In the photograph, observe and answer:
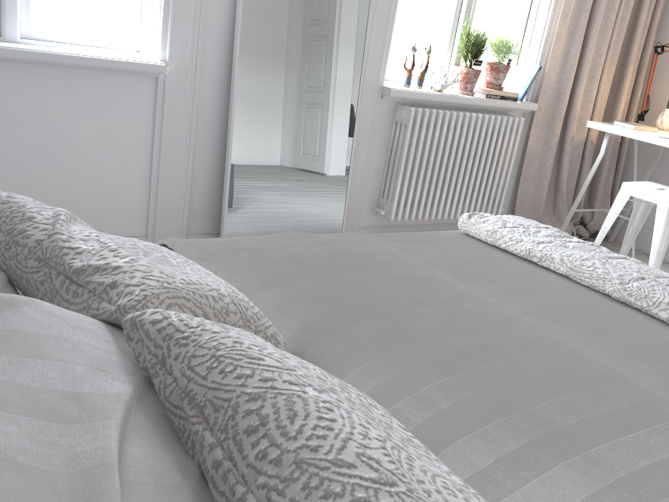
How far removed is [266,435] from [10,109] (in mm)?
2371

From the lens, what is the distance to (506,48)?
146 inches

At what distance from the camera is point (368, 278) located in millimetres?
1343

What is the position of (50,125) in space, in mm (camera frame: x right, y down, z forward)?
(-1107, -489, 2619)

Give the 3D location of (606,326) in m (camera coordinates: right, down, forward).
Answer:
(0.58, 0.16, 1.43)

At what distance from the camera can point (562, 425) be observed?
36.0 inches

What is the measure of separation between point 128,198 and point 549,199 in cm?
259

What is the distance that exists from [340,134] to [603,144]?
162cm

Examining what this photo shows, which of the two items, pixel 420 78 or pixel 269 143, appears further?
pixel 420 78

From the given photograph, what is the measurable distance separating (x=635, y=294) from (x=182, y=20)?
6.70 feet

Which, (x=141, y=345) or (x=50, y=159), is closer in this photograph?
(x=141, y=345)

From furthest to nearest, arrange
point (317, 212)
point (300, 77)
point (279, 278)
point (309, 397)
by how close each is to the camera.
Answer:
point (317, 212)
point (300, 77)
point (279, 278)
point (309, 397)

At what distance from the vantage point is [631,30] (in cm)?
408

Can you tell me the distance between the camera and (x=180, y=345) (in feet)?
2.28

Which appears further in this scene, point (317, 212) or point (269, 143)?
point (317, 212)

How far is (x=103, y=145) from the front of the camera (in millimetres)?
2753

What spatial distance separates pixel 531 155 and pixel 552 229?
7.01 feet

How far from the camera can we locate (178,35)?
8.99ft

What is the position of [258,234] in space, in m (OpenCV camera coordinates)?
(-0.36, -0.08, 3.15)

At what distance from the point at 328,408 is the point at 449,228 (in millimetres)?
3457

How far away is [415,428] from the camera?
0.91 meters

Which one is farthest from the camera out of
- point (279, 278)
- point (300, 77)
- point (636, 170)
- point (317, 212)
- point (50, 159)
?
point (636, 170)

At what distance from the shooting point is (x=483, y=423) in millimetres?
906
